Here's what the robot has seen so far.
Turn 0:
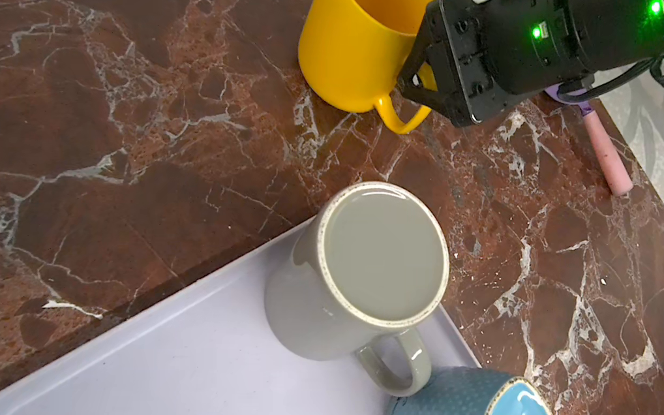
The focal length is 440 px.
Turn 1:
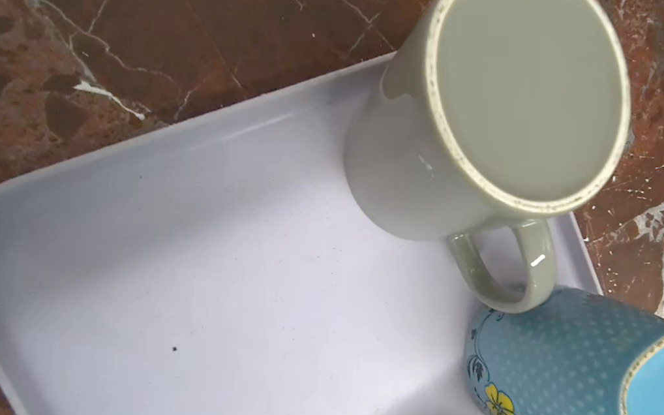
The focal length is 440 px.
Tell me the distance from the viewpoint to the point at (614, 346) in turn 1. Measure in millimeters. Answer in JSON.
{"answer_mm": 144}
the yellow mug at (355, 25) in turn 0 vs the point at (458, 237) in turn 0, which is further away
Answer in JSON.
{"answer": "point at (458, 237) in turn 0"}
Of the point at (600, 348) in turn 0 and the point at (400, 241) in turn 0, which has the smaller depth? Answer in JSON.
{"answer": "point at (400, 241) in turn 0"}
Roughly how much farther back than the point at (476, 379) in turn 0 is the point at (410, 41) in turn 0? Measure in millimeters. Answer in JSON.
{"answer_mm": 68}
